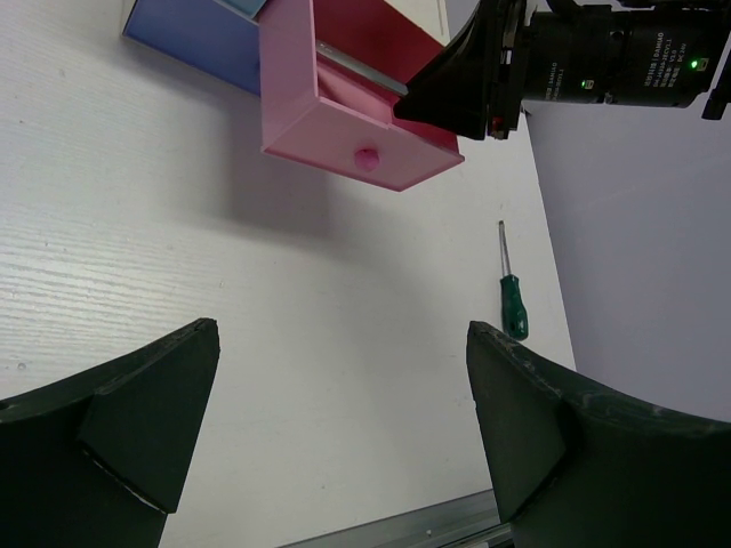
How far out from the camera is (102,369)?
9.9 centimetres

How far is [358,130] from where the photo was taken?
0.31 metres

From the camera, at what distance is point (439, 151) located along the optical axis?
13.78 inches

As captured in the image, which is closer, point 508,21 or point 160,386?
point 160,386

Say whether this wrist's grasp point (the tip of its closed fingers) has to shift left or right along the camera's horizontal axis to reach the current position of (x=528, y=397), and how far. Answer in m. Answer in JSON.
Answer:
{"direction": "right", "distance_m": 0.042}

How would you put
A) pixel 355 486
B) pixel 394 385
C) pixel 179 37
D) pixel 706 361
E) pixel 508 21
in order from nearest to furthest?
pixel 508 21, pixel 179 37, pixel 355 486, pixel 394 385, pixel 706 361

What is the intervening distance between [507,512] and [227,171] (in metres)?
0.36

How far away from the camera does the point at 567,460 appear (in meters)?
0.08

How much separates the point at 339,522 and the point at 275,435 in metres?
0.10

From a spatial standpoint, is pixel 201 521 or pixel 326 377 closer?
pixel 201 521

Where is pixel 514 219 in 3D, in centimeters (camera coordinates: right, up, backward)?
(26.4, 9.8, -75.0)

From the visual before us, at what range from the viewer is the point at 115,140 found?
33.7cm

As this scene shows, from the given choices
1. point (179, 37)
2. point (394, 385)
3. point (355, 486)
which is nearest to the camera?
point (179, 37)

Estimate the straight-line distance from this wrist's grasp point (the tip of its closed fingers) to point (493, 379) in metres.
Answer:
0.05

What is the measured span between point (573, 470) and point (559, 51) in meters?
0.29

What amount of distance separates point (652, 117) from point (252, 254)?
779 mm

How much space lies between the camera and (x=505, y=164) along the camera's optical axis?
781 mm

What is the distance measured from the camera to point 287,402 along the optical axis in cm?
37.8

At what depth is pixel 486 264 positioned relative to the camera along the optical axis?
25.58 inches

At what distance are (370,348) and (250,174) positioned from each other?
0.21 meters

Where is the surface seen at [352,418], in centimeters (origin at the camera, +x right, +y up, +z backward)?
(-0.4, -13.1, -41.9)

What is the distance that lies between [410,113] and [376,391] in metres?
0.26

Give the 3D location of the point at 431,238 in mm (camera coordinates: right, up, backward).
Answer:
(95, 52, -575)

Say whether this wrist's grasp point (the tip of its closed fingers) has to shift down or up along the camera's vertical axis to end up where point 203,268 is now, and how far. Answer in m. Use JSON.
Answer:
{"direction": "up", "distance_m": 0.024}

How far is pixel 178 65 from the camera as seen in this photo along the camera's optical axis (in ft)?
1.28

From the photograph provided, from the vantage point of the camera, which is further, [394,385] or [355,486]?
[394,385]

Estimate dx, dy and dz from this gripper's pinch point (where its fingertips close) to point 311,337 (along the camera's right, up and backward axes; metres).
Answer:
(-0.036, -0.037, -0.263)
